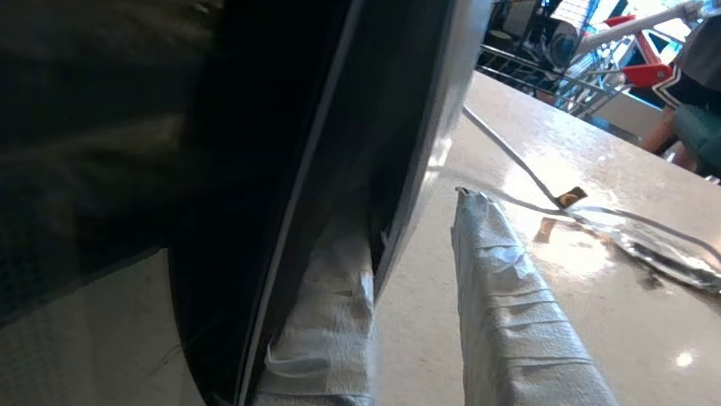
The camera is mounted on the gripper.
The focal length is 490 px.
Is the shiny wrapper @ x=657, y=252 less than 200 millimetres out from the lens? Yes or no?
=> No.
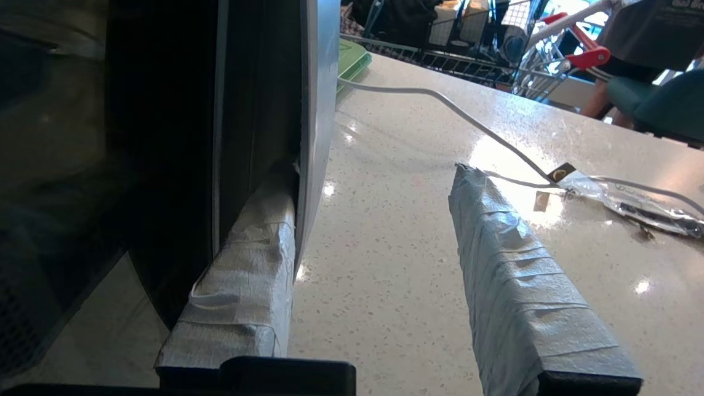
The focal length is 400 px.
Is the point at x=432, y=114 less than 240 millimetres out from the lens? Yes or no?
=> No.
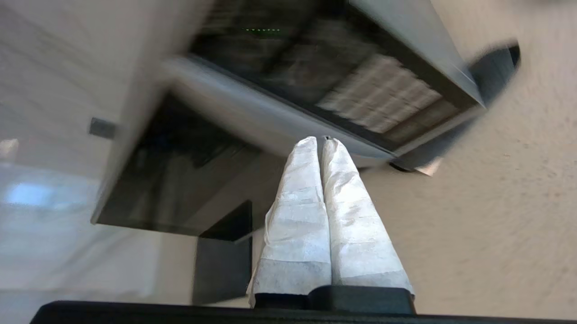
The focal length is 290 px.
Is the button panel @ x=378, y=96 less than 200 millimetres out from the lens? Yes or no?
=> No.
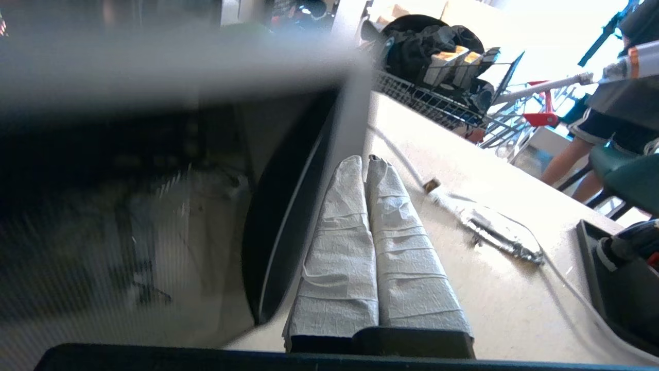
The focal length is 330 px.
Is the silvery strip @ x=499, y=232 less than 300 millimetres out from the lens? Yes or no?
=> No.
